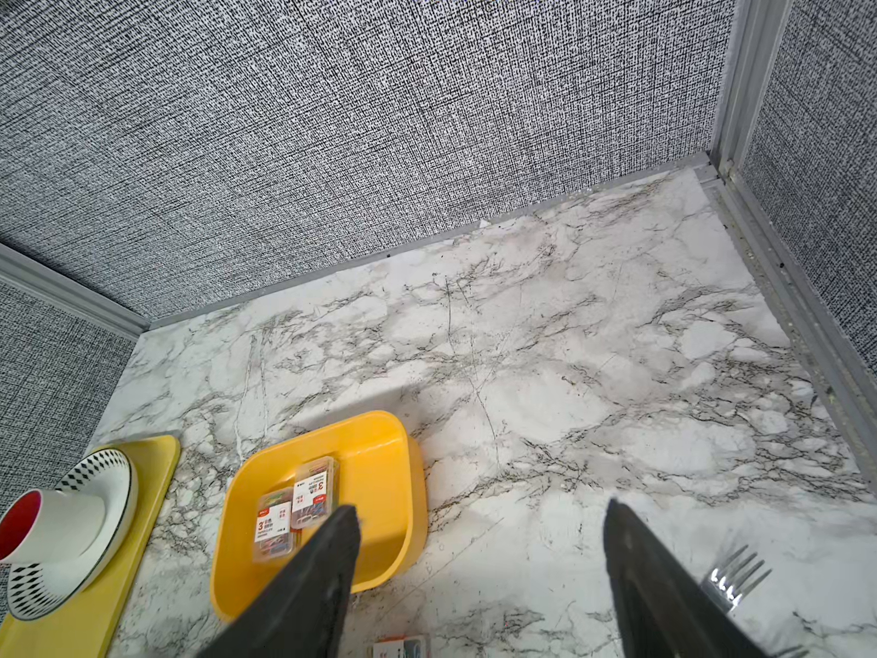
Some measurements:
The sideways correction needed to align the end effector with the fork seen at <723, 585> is 0.208 m to the right.
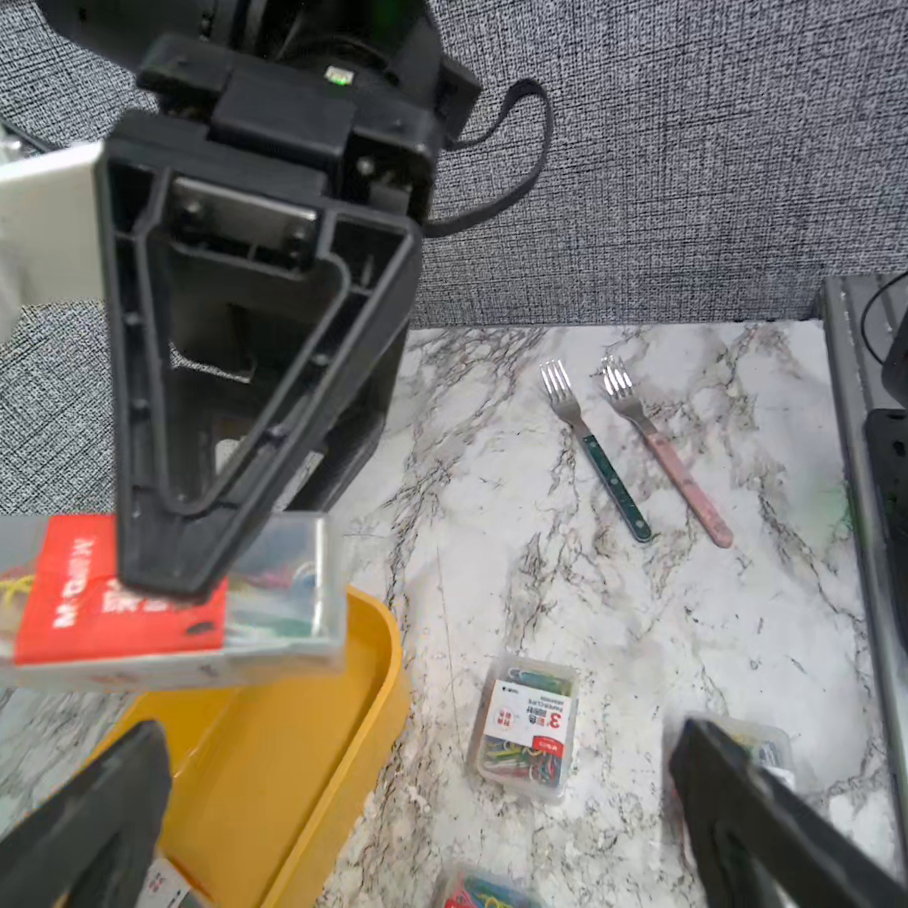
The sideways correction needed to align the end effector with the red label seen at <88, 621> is 0.055 m to the left.
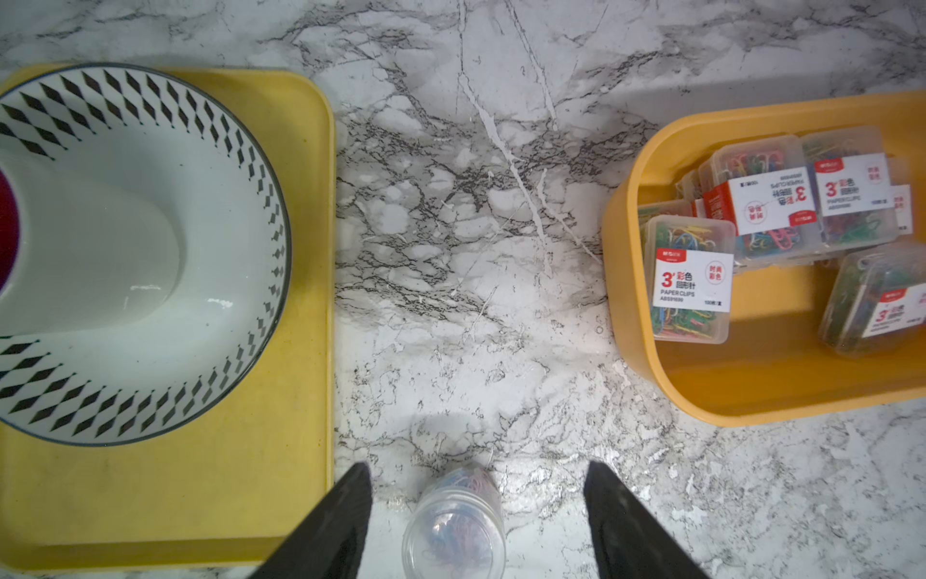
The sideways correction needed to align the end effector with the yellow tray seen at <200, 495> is 0.182 m to the left.
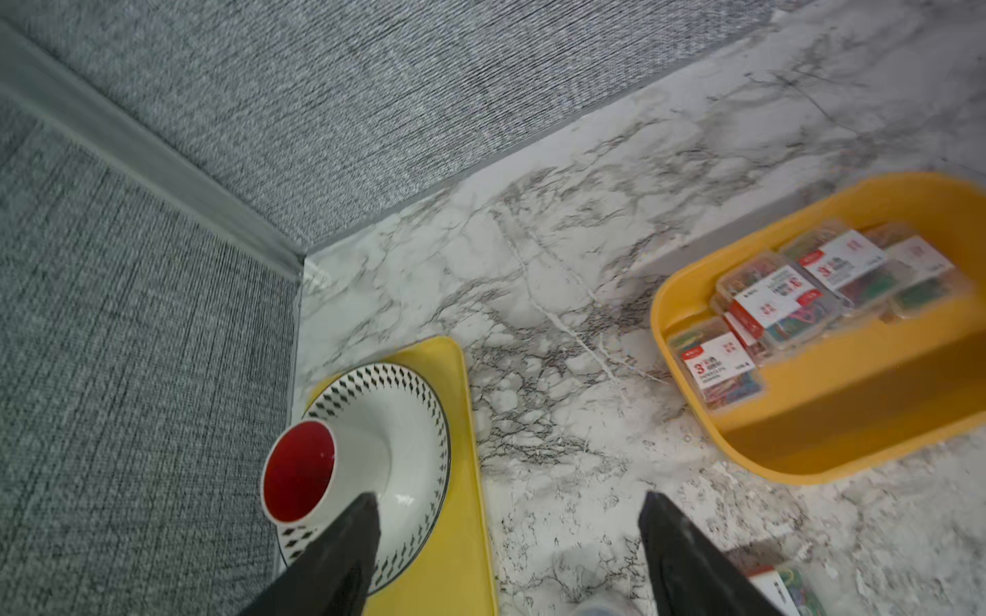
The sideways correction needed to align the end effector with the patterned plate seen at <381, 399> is 0.137 m to the left.
